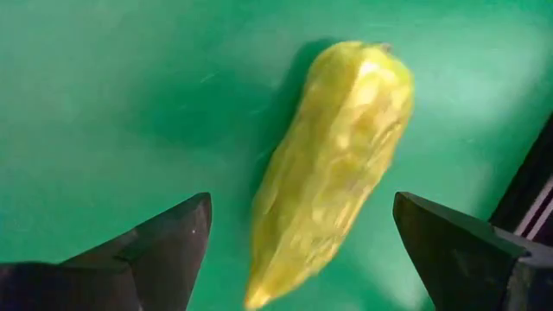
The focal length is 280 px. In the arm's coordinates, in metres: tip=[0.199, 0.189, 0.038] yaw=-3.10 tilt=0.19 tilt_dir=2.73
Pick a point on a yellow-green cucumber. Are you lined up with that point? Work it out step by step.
Yellow-green cucumber: at (331, 164)
Going straight down, the gripper lands at: (303, 190)
Offset right in the picture ≈ 0.011 m
Offset up in the picture ≈ 0.012 m
Picture right, in the arm's axes = (cos(yaw), sin(yaw)) = (cos(-3.10), sin(-3.10)) = (-0.999, -0.042)
Picture up, in the arm's axes = (-sin(yaw), cos(yaw)) = (0.042, -0.999)
Move = offset right × picture right + offset up × picture up = 0.011 × (-0.999, -0.042) + 0.012 × (0.042, -0.999) = (-0.010, -0.012) m
Target = tip + move = (0.199, 0.189) + (-0.010, -0.012) = (0.189, 0.177) m
Length of the move = √((-0.010)² + (-0.012)²) = 0.016 m
Lined up (within 0.02 m)? 0.016 < 0.02, so yes
